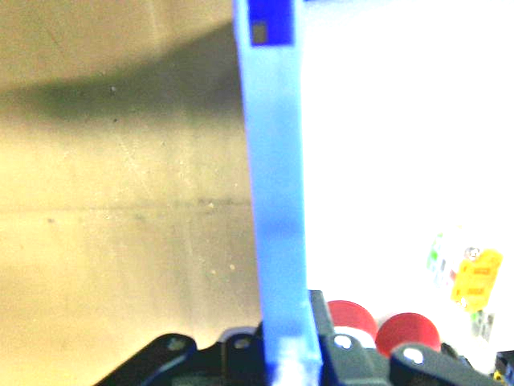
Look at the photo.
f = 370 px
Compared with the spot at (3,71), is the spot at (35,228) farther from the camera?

Yes.

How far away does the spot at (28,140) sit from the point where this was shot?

22.6 centimetres.

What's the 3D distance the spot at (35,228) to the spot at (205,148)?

12.9 centimetres.

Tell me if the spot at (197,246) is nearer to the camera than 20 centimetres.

No.

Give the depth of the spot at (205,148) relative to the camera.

23.4 centimetres.

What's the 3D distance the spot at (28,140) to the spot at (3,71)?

4.0 centimetres.

